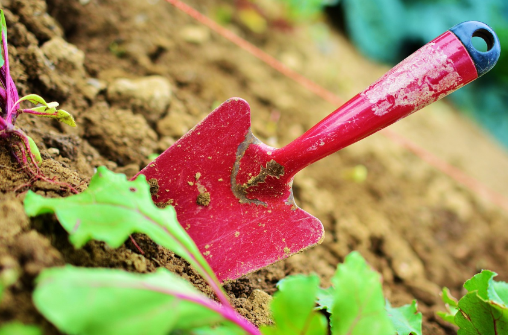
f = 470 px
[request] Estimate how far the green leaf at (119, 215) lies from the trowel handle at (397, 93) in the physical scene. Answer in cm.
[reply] 15.4 centimeters
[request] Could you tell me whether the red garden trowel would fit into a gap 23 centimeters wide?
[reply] Yes.
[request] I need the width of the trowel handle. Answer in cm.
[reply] I'd put it at 2.5 centimeters.
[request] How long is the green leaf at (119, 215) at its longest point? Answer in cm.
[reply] Roughly 8.9 centimeters.
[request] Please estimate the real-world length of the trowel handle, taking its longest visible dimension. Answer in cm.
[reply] Around 13.3 centimeters, longest side.
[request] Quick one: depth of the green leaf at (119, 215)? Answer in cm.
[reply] Approximately 20.5 centimeters.
